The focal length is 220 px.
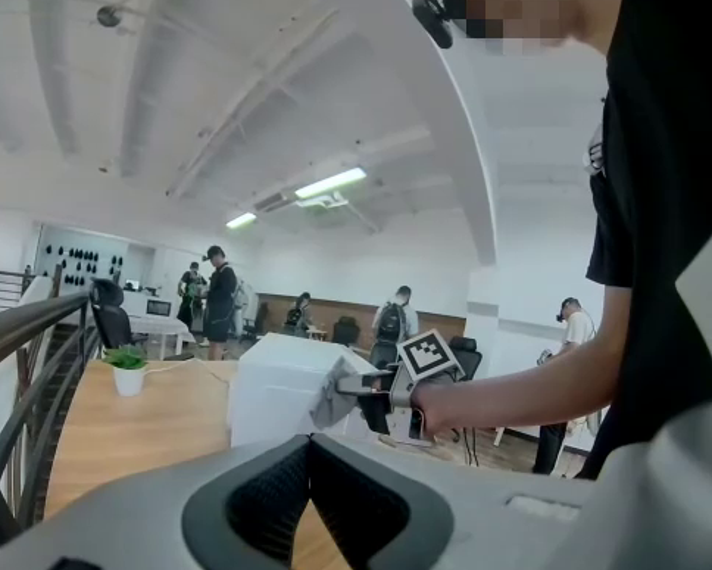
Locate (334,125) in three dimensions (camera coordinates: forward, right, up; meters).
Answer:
(2.636, -0.194, 2.053)

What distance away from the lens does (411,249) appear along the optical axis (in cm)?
383.8

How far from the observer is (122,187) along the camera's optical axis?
342.6cm

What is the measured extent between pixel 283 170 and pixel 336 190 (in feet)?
3.888

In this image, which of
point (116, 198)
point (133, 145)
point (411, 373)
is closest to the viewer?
point (411, 373)

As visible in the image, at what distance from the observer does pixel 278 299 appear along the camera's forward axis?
5286 millimetres

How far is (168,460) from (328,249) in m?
4.633

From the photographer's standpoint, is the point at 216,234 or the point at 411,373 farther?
the point at 216,234

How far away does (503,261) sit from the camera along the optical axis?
2.962m

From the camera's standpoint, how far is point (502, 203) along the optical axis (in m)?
3.090

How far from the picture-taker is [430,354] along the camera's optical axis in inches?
12.19

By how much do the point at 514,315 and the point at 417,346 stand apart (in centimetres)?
316.0

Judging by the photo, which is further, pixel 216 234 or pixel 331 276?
pixel 216 234

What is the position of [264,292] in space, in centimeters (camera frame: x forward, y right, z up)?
(561.0, -243.7, -15.6)

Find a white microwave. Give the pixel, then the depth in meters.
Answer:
(277, 385), 0.364 meters

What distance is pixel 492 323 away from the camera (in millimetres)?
2827

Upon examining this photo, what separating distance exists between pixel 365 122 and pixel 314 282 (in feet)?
10.306

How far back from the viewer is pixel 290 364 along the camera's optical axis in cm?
38.7

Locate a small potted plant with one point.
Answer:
[128, 371]
